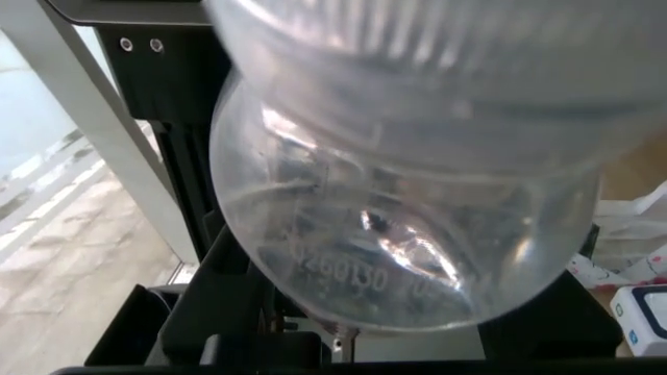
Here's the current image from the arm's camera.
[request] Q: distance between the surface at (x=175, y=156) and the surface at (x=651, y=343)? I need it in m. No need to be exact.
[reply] It's about 0.65 m.
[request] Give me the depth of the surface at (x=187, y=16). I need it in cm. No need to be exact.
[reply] Around 20 cm.
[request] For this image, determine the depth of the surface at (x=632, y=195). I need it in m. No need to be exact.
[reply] The camera is 0.77 m from the surface at (x=632, y=195).
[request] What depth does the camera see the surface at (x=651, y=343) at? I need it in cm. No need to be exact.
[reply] Its depth is about 47 cm.
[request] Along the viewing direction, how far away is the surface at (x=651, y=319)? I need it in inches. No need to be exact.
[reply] 19 in, roughly.
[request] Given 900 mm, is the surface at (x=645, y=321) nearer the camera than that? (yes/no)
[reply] yes
